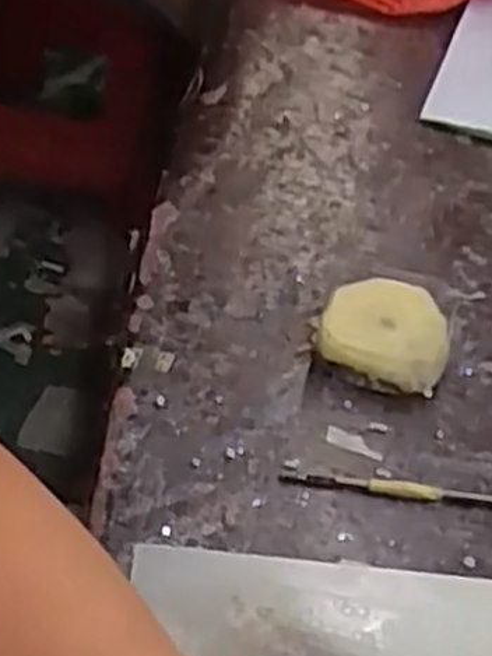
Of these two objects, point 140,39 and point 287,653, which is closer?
point 287,653

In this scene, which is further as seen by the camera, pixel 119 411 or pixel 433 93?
pixel 433 93

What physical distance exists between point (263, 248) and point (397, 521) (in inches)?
7.27

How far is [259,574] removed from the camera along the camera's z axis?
0.377m

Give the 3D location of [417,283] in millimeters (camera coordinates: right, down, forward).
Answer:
(88, -23, 533)

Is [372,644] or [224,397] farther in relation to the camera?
[224,397]

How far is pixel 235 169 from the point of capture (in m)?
0.623

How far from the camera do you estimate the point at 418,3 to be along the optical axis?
30.09 inches

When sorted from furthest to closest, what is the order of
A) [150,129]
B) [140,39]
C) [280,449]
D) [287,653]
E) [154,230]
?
[150,129] → [140,39] → [154,230] → [280,449] → [287,653]

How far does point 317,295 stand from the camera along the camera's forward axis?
0.552 m

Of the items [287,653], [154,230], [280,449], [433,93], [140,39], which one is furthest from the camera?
[140,39]

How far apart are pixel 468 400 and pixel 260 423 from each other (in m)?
0.106

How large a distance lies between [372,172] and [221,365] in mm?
193

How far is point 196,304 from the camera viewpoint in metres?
0.529

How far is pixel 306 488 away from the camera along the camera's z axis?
1.500 ft

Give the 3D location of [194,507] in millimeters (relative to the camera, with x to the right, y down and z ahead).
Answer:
(-23, 79, 447)

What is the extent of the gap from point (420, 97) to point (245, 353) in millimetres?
270

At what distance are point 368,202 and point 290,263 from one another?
2.89 inches

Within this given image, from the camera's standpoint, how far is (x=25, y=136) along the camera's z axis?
1.646m

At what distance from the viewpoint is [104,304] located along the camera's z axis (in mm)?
1499

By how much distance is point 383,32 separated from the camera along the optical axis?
2.482 ft

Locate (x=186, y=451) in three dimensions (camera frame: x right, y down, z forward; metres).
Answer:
(-0.027, 0.057, 0.465)

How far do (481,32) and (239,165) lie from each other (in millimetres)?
226
